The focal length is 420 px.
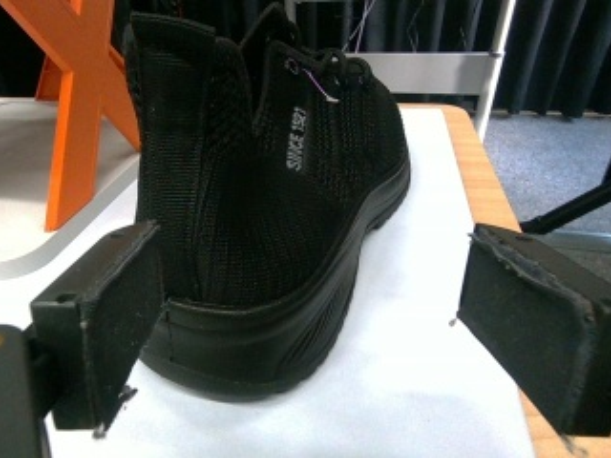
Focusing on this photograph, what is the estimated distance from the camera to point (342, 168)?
193 millimetres

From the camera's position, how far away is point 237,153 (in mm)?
132

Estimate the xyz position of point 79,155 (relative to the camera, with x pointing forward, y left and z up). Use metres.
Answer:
(0.234, 0.134, 0.044)

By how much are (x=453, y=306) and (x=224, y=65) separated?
0.473 ft

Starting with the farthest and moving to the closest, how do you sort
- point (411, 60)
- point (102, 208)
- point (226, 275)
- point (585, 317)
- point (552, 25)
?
point (552, 25) > point (411, 60) > point (102, 208) > point (226, 275) > point (585, 317)

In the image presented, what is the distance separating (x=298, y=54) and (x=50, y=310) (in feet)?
0.590

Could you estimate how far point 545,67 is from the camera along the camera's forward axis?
1958mm

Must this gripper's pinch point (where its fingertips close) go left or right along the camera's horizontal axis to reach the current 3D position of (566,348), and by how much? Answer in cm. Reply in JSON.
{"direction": "right", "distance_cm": 4.4}

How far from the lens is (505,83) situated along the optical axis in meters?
2.012

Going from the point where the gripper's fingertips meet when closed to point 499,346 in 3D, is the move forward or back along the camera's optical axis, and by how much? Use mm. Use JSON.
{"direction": "back", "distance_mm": 22}

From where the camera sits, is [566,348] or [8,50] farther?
[8,50]

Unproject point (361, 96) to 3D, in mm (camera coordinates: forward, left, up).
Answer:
(232, -31, 73)

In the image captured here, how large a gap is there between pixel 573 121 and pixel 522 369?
2345mm

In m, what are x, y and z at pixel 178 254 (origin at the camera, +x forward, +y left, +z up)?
(0.127, 0.040, -0.008)

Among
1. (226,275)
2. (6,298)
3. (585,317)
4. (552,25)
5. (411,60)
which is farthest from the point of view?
(552,25)

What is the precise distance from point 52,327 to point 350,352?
0.426 feet

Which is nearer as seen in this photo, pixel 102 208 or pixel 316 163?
pixel 316 163

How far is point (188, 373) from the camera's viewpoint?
0.141 meters

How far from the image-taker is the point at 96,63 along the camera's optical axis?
0.242 m

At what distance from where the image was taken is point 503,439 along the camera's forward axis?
143 millimetres

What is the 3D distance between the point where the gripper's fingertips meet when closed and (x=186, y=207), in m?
0.040

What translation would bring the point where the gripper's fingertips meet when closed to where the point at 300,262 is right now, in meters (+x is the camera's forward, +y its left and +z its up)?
(0.038, 0.001, -0.006)

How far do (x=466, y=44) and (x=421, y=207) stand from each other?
6.159 feet

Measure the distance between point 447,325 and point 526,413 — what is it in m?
0.041

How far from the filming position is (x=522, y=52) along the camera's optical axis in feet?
6.278

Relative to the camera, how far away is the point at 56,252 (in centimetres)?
22.3
